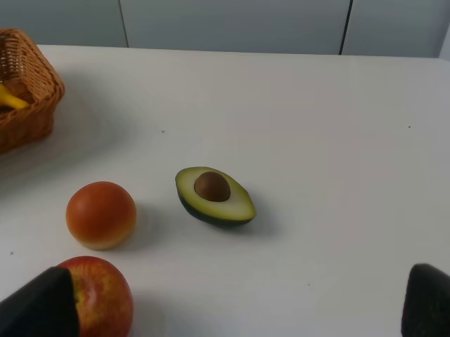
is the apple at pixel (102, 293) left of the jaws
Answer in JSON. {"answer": true}
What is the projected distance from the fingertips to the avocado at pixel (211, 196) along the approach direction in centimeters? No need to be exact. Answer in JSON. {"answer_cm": 28}
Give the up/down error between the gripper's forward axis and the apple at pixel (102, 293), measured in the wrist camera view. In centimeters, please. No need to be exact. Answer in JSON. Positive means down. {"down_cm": 14}
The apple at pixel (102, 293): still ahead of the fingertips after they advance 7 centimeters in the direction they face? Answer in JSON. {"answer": true}
